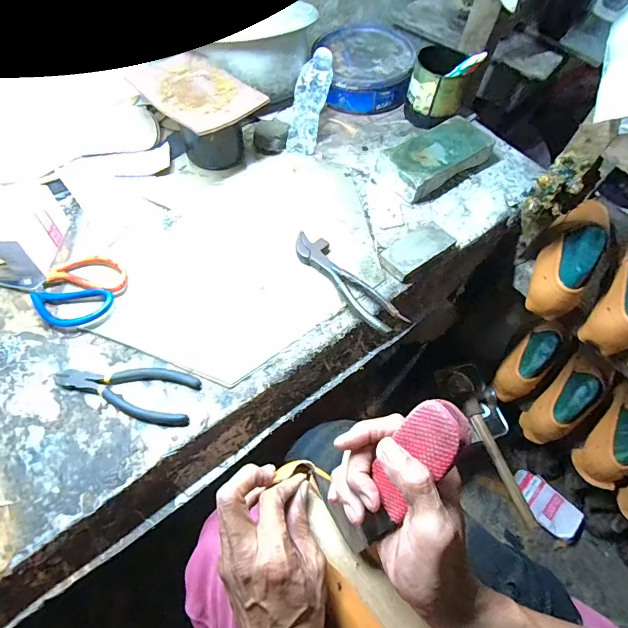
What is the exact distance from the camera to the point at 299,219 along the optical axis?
57.1 cm

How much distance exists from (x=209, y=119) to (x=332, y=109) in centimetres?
27.3

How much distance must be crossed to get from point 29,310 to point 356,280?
404mm

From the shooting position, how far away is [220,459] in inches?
17.41

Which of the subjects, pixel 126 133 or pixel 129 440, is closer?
pixel 129 440

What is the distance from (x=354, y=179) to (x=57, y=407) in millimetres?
510

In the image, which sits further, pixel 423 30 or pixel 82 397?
pixel 423 30

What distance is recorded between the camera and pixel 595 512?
0.86 metres

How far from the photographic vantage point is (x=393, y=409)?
1.04 meters

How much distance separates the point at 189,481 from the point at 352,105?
65.7 cm

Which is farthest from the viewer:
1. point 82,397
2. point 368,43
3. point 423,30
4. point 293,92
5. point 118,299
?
point 423,30

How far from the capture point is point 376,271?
522 millimetres

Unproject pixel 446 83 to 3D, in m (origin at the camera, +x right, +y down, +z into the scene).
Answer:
(0.212, -0.369, 0.621)

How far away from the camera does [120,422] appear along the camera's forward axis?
40.8 centimetres

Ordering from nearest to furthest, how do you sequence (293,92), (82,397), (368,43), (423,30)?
(82,397) < (293,92) < (368,43) < (423,30)

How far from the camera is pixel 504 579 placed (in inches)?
15.13

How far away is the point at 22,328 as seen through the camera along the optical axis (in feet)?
1.51

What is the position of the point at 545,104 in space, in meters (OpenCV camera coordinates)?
(0.642, -0.581, 1.079)

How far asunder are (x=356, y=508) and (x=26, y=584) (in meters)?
0.32

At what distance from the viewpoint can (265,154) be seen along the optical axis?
0.65 m

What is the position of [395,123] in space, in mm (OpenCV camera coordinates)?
(147, -342, 700)

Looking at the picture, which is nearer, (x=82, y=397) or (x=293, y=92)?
(x=82, y=397)

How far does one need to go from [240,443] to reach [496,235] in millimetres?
498
